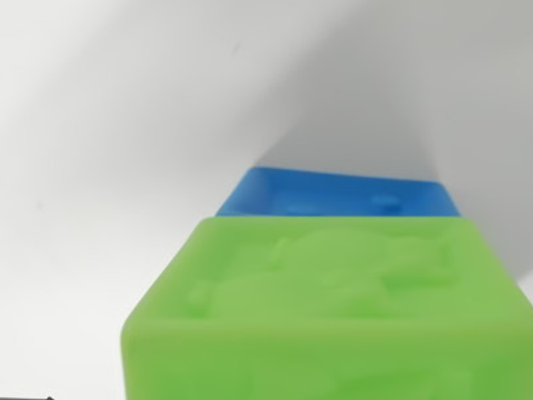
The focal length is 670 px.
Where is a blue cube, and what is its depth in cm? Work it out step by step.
Pixel: (267, 192)
Edges: (234, 192), (446, 192)
Span in the image = 446 - 234 = 212 px
Real span ≈ 5.6 cm
Distance from the camera = focal length * real span / span in the image = 670 * 5.6 / 212 = 17.7 cm
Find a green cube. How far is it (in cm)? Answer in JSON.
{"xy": [334, 374], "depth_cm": 8.5}
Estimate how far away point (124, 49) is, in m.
0.171
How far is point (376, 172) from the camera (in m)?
0.180
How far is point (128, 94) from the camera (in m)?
0.174
